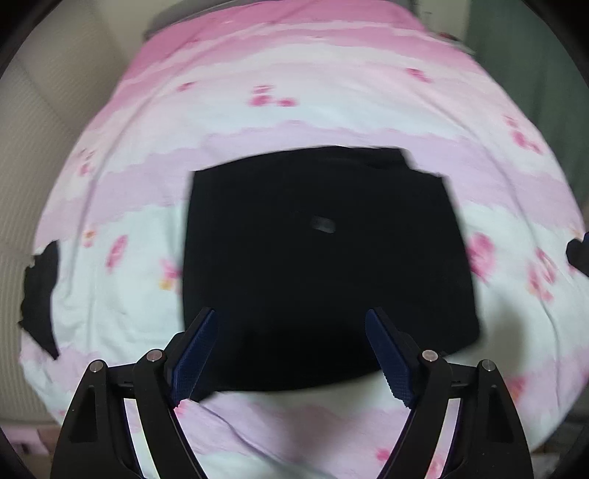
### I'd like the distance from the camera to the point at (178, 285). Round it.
About 27cm.

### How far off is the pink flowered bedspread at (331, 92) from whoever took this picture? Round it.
34cm.

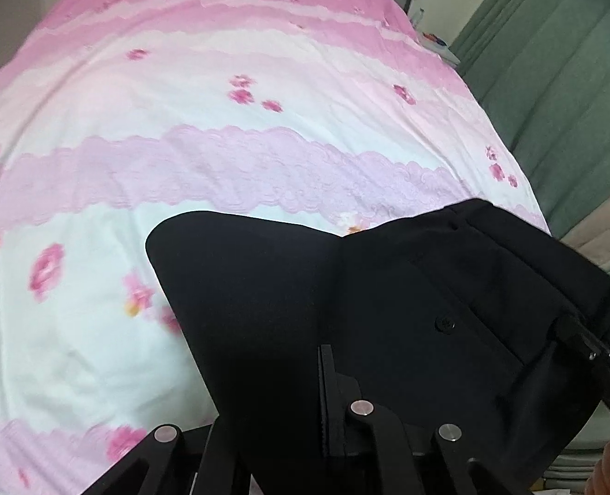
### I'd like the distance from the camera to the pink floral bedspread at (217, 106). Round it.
About 38cm.

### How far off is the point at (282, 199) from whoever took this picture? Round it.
36cm.

